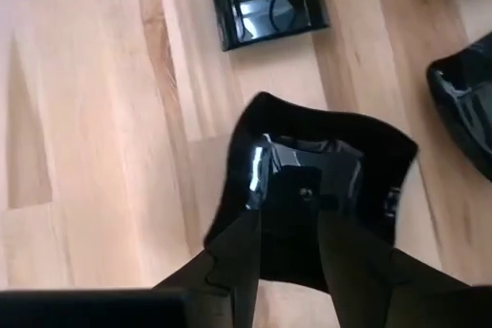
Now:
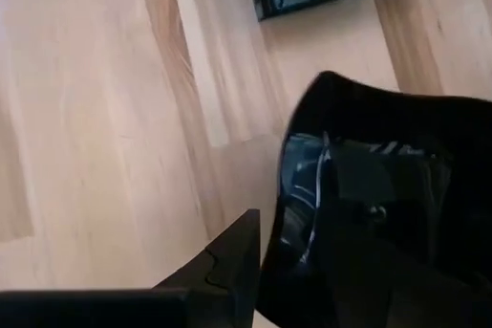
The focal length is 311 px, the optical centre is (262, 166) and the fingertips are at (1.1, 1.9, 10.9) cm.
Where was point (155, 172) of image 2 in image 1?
[145, 158]
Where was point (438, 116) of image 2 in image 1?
[338, 124]
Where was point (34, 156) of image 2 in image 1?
[55, 141]
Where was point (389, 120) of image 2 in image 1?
[307, 127]
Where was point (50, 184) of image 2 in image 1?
[66, 163]
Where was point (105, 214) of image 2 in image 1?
[107, 188]
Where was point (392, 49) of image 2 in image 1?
[322, 73]
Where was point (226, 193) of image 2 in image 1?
[198, 176]
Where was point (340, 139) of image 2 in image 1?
[280, 139]
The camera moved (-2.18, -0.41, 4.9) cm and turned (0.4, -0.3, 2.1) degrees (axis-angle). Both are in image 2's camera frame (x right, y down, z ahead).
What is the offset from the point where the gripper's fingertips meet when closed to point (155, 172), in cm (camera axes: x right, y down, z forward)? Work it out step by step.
Match in image 1: (145, 158)
Lens distortion: small
Corrected for the turn = (145, 158) rotated by (-0.4, 0.3, -2.1) degrees = (147, 164)
Disparity in x = 147 - 155 = -8 px, too small to triangulate
Estimated depth ≈ 14.2 cm
Right of the camera = (x - centre x) * depth / focal length = (155 - 262) * 14.2 / 311 = -4.9 cm
Down from the camera = (y - centre y) * depth / focal length = (172 - 166) * 14.2 / 311 = 0.3 cm
Offset = (right, down, depth) - fingertips = (-4.9, 0.3, 14.2) - (1.1, 1.9, 10.9) = (-6.0, -1.6, 3.3) cm
Is that point where the fingertips would close? no
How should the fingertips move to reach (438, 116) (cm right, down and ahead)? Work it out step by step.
Match in image 1: (338, 124)
Lens distortion: small
Corrected for the turn = (338, 124) rotated by (-0.4, 0.3, -2.1) degrees = (338, 123)
Disparity in x = 338 - 438 = -100 px
Pixels from centre = 338 - 262 = 76 px
Depth = (focal length * move right - pixels from centre * move ahead) / disparity = (311 * (-2.18) - 76 * 4.9) / (-100) = (-677.98 - 372.4) / (-100) = -1050.38 / (-100) = 10.5 cm
Right of the camera = (x - centre x) * depth / focal length = (438 - 262) * 10.5 / 311 = 5.9 cm
Down from the camera = (y - centre y) * depth / focal length = (116 - 166) * 10.5 / 311 = -1.7 cm
Offset = (right, down, depth) - fingertips = (5.9, -1.7, 10.5) - (1.1, 1.9, 10.9) = (4.8, -3.6, -0.4) cm
Is that point where the fingertips would close? no
